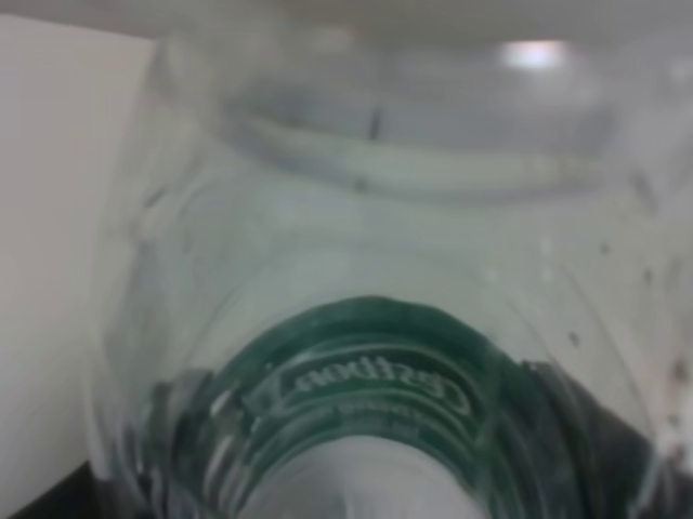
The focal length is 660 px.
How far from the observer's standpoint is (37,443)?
22.9 cm

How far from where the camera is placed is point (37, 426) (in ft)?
0.768

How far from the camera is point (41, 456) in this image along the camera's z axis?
8.90 inches

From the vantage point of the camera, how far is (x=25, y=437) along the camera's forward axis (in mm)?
230
